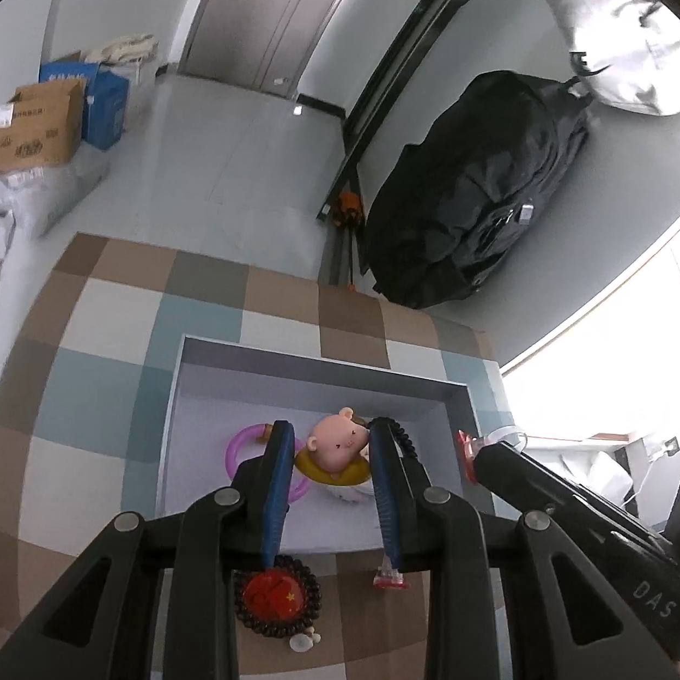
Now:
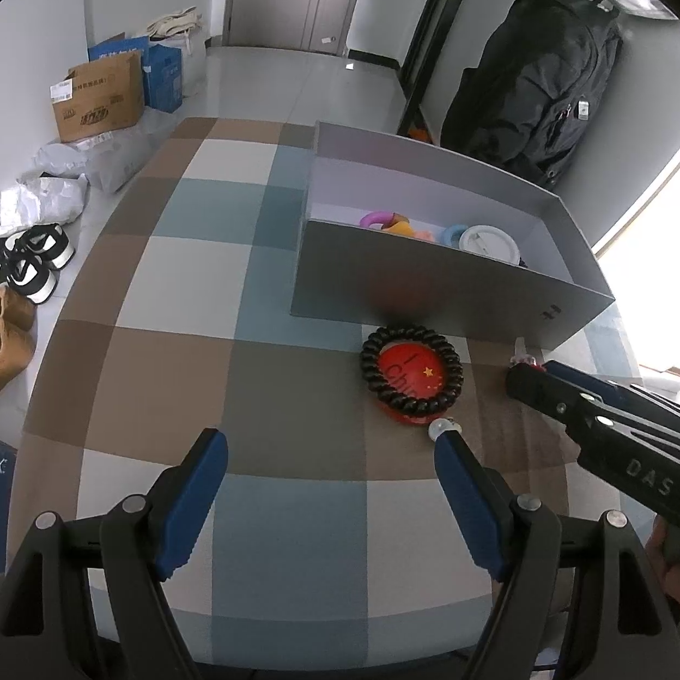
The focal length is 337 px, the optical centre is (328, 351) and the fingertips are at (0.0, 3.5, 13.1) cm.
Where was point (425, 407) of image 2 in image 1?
[284, 632]
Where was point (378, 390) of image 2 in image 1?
[243, 620]
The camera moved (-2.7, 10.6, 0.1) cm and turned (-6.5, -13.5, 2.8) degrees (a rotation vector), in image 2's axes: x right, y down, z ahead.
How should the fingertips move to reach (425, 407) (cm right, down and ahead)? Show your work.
In image 1: (284, 632)
Lens distortion: too large to triangulate
Depth by eye ≈ 14.3 cm
Right of the camera ≈ 4.3 cm
Down from the camera ≈ 2.5 cm
Offset = (right, down, depth) − fingertips = (4.3, 2.5, 14.3) − (0.0, 3.5, 13.1) = (4.3, -1.0, 1.2) cm
Would closing now pinch that exact spot? maybe
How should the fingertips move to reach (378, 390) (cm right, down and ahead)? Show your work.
In image 1: (243, 620)
Lens distortion: too large to triangulate
Depth by eye ≈ 14.8 cm
Right of the camera = (x − centre x) × depth ÷ focal length = (378 − 328) × 14.8 ÷ 337 = 2.2 cm
Down from the camera = (y − centre y) × depth ÷ focal length = (390 − 351) × 14.8 ÷ 337 = 1.7 cm
Offset = (right, down, depth) − fingertips = (2.2, 1.7, 14.8) − (0.0, 3.5, 13.1) = (2.2, -1.8, 1.7) cm
Would closing now pinch that exact spot? no
